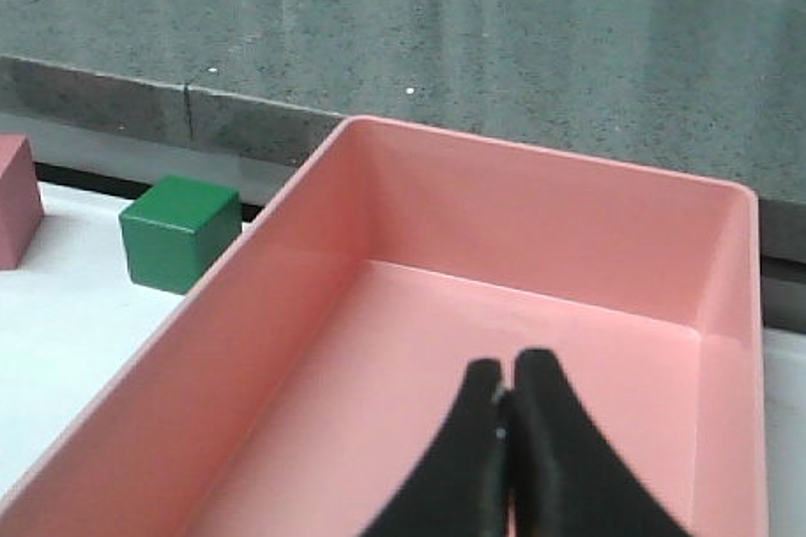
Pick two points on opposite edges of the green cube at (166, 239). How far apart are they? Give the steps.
Physical size ~ 7.2 cm
Endpoints: (131, 275), (219, 186)
Size in pixels = sqrt((219 - 131)**2 + (275 - 186)**2) = 125 px
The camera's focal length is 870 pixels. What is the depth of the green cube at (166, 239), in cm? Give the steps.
Distance from the camera = focal length * physical size / size in pixels = 870 * 7.2 / 125 = 50.1 cm
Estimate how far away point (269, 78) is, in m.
0.559
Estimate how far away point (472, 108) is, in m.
0.551
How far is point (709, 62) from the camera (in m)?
0.660
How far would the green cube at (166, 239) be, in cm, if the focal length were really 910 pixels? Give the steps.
Distance from the camera = focal length * physical size / size in pixels = 910 * 7.2 / 125 = 52.4 cm
